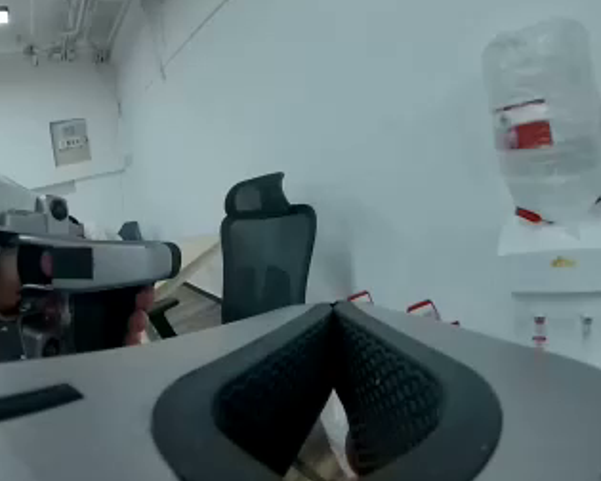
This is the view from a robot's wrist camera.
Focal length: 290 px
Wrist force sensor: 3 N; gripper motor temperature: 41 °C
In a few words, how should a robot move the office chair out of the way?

Push its backrest gently and steadily.

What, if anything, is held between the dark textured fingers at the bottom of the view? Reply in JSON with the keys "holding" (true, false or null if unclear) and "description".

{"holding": null, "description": "The finger tips are together or nearly so, with something pale visible in the gap, but it is unclear whether it is gripped."}

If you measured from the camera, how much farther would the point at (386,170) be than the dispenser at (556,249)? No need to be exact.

Approximately 18 inches

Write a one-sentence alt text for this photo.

A gripper's view of a pale room with a black mesh office chair, a water dispenser and another hand-held device at the left.

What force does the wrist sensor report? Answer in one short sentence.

The wrist force sensor reports 3 N.

